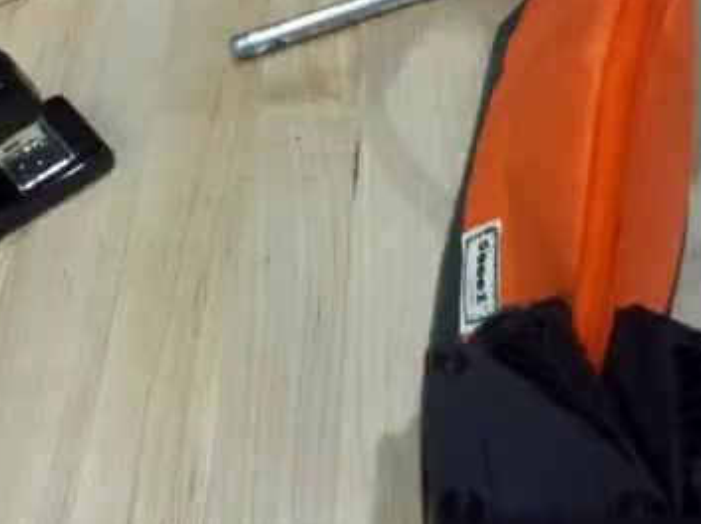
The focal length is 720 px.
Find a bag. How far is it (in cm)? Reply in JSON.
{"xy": [568, 225], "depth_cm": 19.6}
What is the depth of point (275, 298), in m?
0.288
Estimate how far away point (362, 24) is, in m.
0.352
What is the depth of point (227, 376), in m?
0.274
